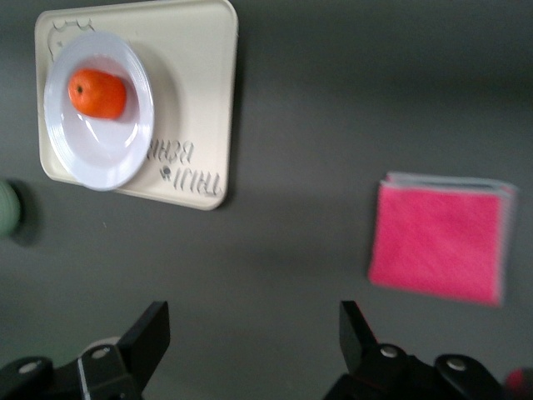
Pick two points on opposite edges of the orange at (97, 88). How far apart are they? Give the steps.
Real size ≈ 6.6 cm
Opposite edges: (91, 117), (102, 71)
Apparent size = √((102 - 91)² + (117 - 71)²) = 47 px
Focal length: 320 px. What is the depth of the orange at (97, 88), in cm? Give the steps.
Depth = focal length × real size / apparent size = 320 × 6.6 / 47 = 44.9 cm
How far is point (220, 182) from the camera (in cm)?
43.2
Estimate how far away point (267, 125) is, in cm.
39.8
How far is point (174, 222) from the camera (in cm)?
47.8
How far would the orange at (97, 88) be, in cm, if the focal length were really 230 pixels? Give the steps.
Depth = focal length × real size / apparent size = 230 × 6.6 / 47 = 32.3 cm
